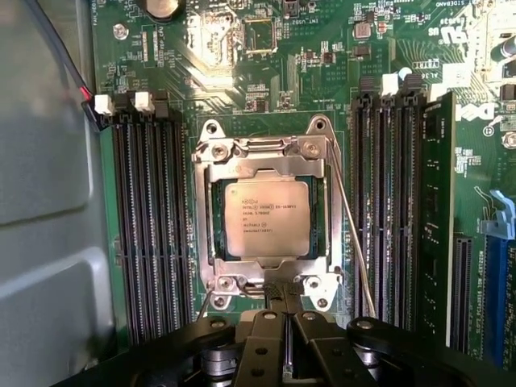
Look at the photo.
(1) Find the depth of the cpu. Reply in plain English.
Solution: I'd estimate 6.4 inches.
(2) What's the actual width across the cpu? Reply in plain English.
Solution: Around 1.7 inches, I'd say.
(3) Distance from the green circuit board at (242, 97) to the cpu at (266, 218)? Reply in plain English.
Solution: Estimated: 2.5 inches.
